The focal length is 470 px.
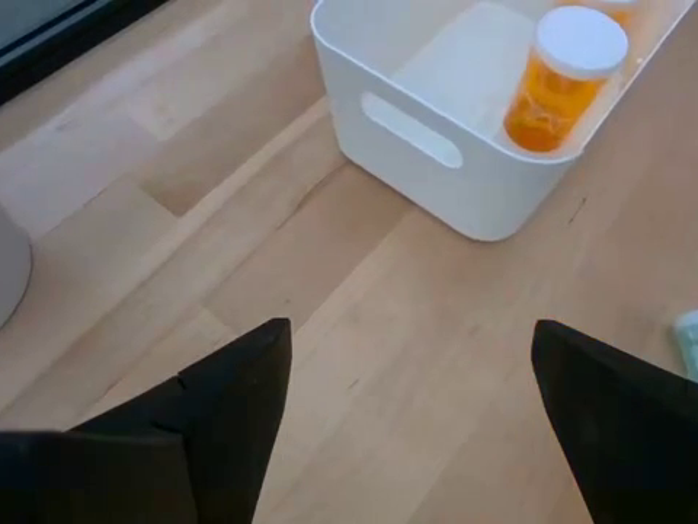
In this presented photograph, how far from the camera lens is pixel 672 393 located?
0.067 m

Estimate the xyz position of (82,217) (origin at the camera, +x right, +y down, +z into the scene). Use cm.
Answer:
(-14.6, -2.4, 26.3)

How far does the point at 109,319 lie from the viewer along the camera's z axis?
0.235 metres

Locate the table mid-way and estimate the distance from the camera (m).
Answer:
(407, 335), 0.232 m

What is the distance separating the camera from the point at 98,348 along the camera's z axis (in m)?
0.228

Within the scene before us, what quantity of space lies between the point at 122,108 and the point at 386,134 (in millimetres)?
176

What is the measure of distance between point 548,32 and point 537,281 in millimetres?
125

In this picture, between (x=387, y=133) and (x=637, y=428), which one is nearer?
(x=637, y=428)

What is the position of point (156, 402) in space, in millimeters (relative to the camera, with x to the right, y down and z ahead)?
(-28, 20, 69)

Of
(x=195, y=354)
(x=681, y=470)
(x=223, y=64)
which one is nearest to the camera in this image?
(x=681, y=470)

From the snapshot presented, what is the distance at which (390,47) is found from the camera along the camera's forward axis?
291 mm

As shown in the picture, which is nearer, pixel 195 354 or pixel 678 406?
pixel 678 406

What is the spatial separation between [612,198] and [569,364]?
22.1cm

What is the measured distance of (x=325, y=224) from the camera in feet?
0.859

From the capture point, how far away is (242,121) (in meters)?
0.295

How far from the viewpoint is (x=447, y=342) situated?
23.0 centimetres

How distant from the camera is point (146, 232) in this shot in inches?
10.17

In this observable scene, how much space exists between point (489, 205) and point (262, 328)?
0.508 feet
